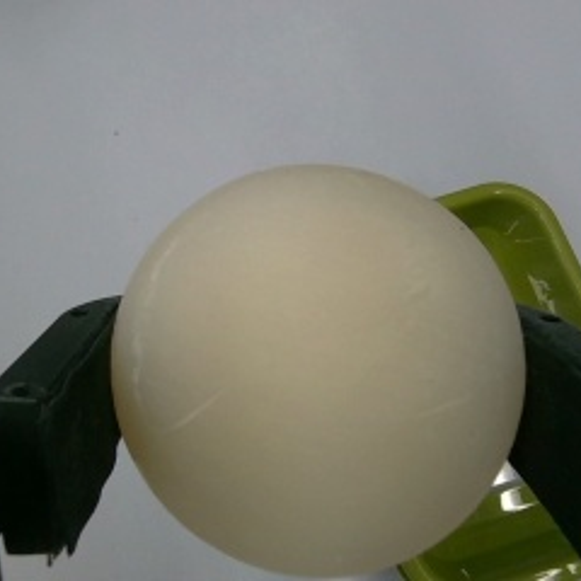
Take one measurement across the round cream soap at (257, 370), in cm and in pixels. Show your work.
Actual size ≈ 6.3 cm
Opposite edges: (112, 370), (524, 370)
Size in the image = 524 − 112 = 412 px
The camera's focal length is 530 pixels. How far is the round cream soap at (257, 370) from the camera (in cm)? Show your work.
Depth = focal length × actual size ÷ size in the image = 530 × 6.3 ÷ 412 = 8.1 cm
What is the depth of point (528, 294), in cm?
19.6
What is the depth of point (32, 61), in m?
0.262
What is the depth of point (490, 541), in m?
0.167
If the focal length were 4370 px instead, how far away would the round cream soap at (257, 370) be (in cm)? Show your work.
Depth = focal length × actual size ÷ size in the image = 4370 × 6.3 ÷ 412 = 66.8 cm
